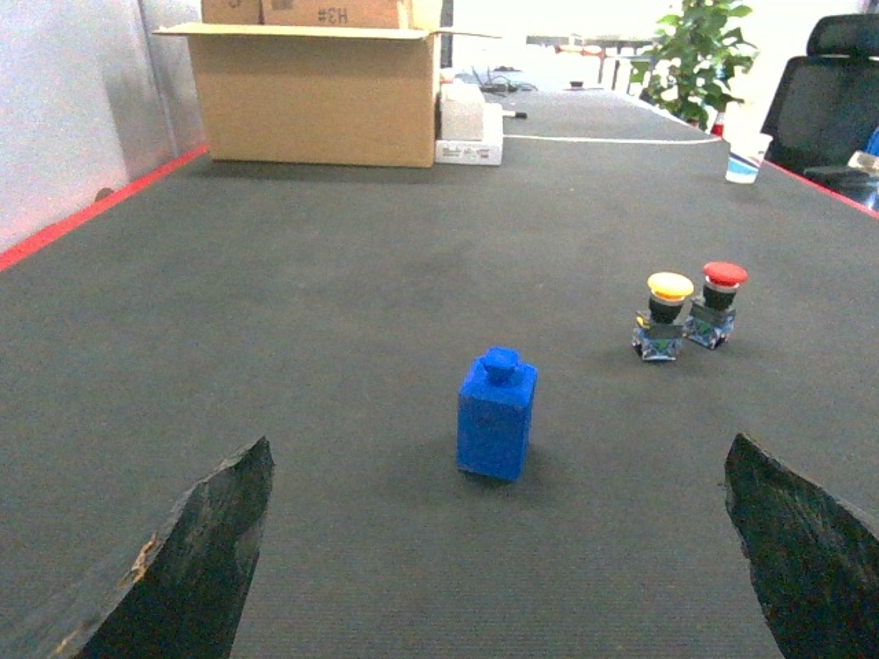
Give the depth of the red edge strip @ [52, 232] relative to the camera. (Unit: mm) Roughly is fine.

804 mm

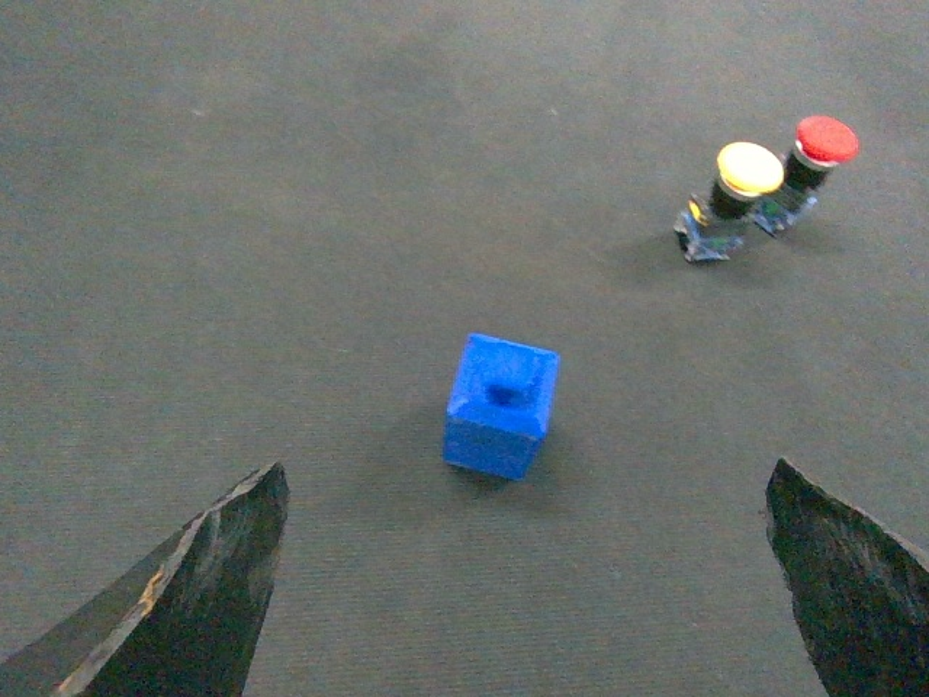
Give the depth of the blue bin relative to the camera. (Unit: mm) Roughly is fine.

272 mm

